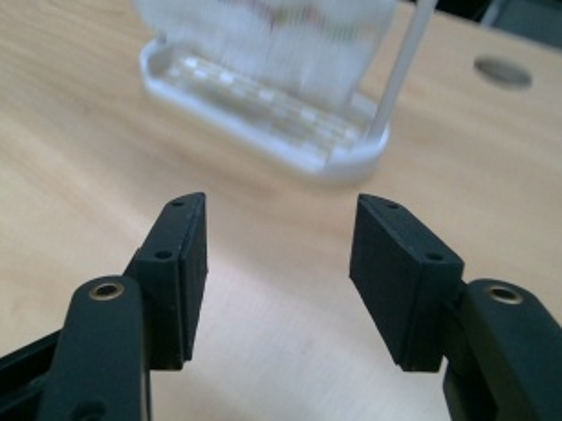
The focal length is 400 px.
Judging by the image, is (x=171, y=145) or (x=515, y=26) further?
(x=515, y=26)

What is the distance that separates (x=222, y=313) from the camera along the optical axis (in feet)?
0.550

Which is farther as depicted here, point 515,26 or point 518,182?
point 515,26

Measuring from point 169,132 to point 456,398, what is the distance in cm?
21.3

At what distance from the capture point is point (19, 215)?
0.184 m

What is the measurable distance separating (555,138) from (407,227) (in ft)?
0.907

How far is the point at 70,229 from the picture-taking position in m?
0.184

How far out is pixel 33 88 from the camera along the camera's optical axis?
25.3 cm

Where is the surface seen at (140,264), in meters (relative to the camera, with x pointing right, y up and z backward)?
(-0.025, -0.010, -0.070)

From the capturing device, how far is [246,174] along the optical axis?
0.741 feet

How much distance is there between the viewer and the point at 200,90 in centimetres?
25.4

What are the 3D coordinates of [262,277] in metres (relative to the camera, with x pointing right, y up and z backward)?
(-0.009, -0.031, -0.183)

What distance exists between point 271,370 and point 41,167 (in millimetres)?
163

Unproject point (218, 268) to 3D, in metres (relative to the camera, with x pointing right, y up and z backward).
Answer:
(-0.029, -0.027, -0.182)

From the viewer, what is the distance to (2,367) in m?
0.059

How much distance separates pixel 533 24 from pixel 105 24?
1.526m

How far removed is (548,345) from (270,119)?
0.666ft

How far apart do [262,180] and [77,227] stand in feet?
0.327

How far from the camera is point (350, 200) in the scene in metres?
0.225

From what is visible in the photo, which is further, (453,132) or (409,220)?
(453,132)

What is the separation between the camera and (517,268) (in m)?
0.210

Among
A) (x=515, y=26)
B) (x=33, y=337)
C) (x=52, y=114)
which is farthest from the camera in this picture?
(x=515, y=26)

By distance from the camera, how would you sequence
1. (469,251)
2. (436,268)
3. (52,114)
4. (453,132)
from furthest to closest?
(453,132) > (52,114) > (469,251) > (436,268)
